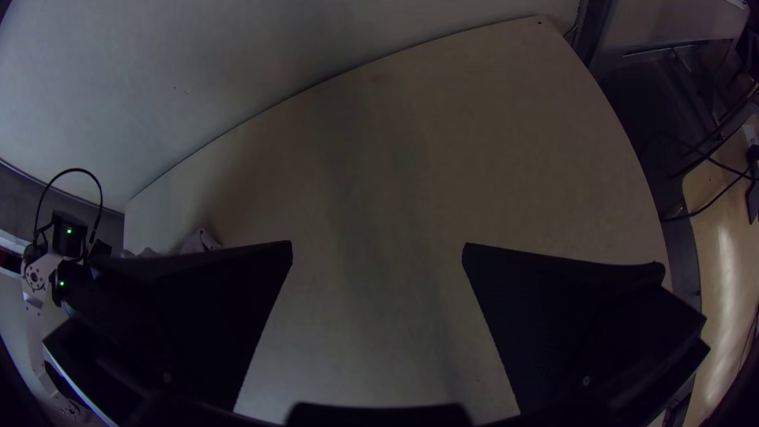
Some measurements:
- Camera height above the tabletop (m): 0.31
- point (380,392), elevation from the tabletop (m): 0.00
